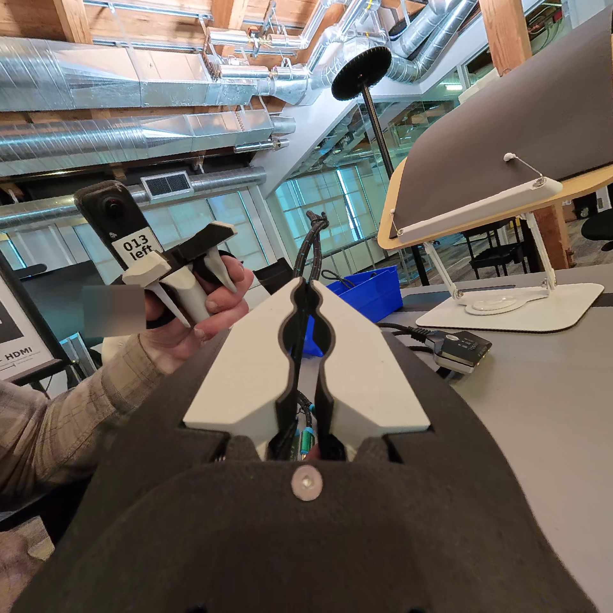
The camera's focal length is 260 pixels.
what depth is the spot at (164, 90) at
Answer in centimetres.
240
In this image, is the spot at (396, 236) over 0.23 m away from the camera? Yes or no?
yes
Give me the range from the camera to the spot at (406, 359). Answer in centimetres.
8
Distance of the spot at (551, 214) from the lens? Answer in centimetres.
206
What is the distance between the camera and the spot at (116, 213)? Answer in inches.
10
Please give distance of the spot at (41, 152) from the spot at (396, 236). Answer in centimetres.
356
